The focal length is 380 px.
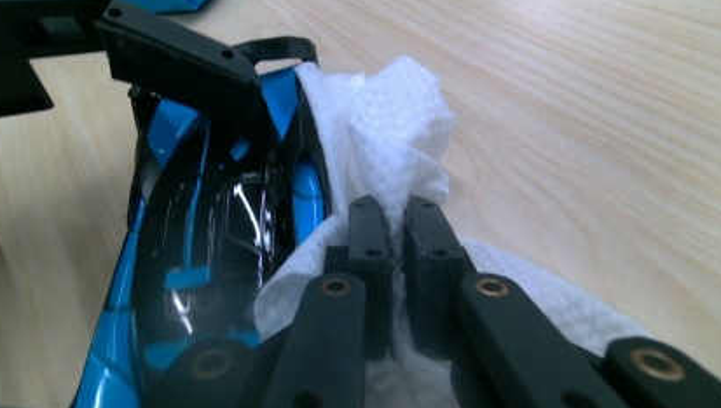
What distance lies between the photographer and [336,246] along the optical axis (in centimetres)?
8.3

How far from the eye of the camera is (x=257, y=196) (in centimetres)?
10.2

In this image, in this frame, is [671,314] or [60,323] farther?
[60,323]

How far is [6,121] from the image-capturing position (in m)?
0.203

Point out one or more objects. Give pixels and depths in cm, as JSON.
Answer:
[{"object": "crumpled white wipe", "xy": [395, 126], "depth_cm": 8.8}]

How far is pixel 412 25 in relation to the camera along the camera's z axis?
6.76 inches

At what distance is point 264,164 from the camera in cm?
10.6

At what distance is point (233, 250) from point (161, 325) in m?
0.025

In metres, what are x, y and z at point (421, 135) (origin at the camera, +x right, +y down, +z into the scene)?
(0.014, -0.016, 0.088)

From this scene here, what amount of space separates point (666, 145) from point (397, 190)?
3.67 inches

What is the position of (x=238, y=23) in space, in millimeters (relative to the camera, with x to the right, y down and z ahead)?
(-66, -98, 204)

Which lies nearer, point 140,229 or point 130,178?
point 140,229

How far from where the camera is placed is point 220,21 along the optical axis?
0.208 meters

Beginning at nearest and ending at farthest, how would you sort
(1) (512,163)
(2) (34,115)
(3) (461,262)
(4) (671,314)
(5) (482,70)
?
(3) (461,262), (4) (671,314), (1) (512,163), (5) (482,70), (2) (34,115)

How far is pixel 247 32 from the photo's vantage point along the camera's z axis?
0.197 meters

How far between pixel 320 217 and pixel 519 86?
3.78 inches

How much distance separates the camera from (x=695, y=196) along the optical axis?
4.22 inches

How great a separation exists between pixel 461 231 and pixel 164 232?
0.282 ft
